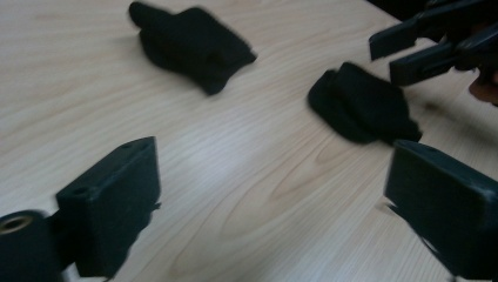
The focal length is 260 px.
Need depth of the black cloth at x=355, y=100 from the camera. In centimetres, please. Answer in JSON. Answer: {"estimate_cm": 21.0}
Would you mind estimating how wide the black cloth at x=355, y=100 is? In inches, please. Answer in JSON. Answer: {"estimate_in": 3.9}
